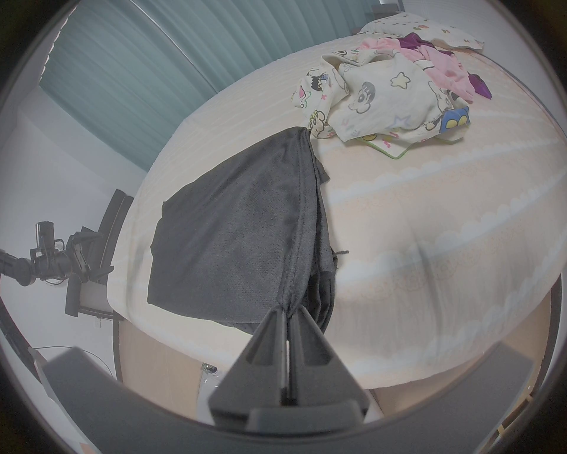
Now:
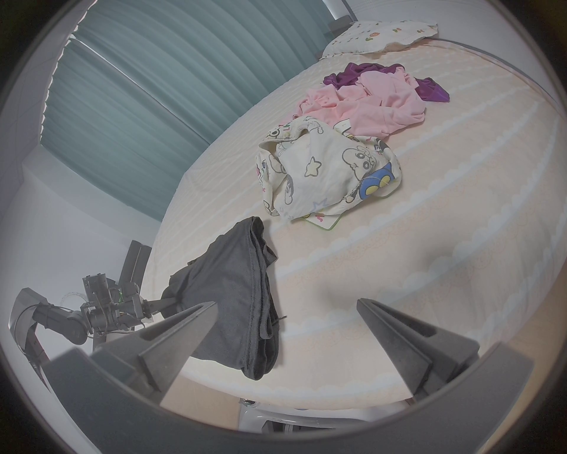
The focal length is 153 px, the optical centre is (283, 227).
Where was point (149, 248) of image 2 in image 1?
[132, 197]
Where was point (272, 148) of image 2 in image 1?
[335, 65]
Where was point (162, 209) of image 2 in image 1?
[153, 159]
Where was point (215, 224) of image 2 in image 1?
[226, 152]
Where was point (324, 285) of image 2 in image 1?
[400, 212]
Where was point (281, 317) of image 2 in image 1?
[338, 252]
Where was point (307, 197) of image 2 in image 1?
[390, 108]
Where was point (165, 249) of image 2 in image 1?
[153, 189]
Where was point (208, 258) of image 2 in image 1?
[220, 177]
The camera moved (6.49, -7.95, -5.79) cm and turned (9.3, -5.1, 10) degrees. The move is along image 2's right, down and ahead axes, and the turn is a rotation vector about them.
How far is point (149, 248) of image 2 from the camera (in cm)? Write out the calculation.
In image 1: (132, 197)
Lens distortion: too large to triangulate
Estimated depth ≈ 177.8 cm
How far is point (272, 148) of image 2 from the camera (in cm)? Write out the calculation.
In image 1: (335, 65)
Lens distortion: too large to triangulate
Estimated depth ≈ 22.6 cm
